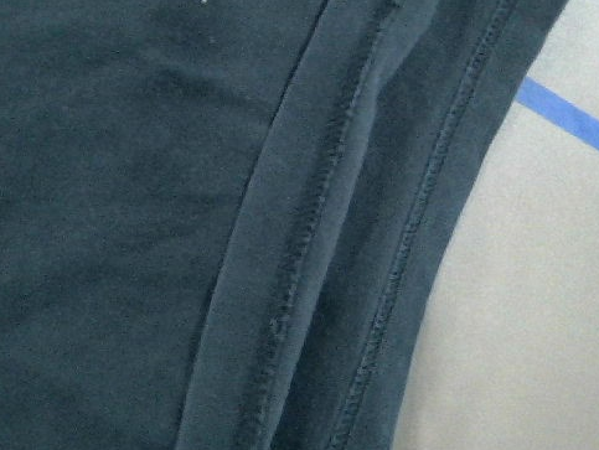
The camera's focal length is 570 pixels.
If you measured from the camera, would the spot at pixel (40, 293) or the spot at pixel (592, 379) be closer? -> spot at pixel (40, 293)
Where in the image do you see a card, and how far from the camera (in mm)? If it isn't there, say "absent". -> absent
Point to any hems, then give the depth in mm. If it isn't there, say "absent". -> (313, 248), 164 mm
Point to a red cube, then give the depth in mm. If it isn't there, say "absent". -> absent
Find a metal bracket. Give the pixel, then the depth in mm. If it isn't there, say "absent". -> absent
